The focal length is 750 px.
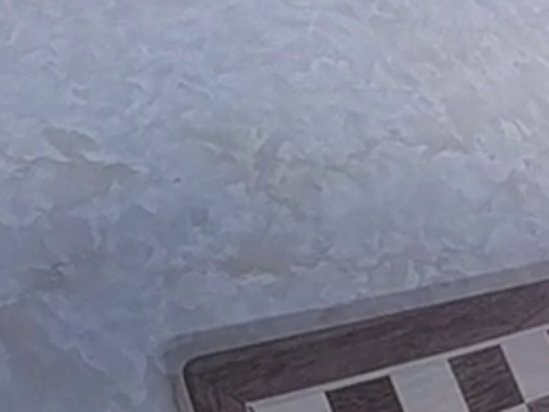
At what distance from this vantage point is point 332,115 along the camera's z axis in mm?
407

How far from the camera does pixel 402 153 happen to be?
1.336ft

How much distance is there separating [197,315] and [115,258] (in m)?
0.044

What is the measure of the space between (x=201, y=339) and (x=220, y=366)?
0.110ft

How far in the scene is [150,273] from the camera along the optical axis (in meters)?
0.323

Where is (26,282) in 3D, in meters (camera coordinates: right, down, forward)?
(-0.105, 0.030, 0.303)

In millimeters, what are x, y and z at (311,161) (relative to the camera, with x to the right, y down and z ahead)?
(19, -23, 384)

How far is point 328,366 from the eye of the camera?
29.4cm

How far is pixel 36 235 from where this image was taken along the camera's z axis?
1.039 ft

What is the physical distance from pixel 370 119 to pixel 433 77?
2.62 inches

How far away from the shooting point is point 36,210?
323mm

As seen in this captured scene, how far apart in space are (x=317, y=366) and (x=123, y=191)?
0.123 meters

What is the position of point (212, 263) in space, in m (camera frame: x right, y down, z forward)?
(-0.028, 0.025, 0.335)

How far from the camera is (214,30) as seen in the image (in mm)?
417

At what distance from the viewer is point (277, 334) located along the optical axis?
324mm

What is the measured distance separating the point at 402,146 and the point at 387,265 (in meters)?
0.079

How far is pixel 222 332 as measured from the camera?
1.041 ft

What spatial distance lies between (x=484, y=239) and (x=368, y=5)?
0.177 metres
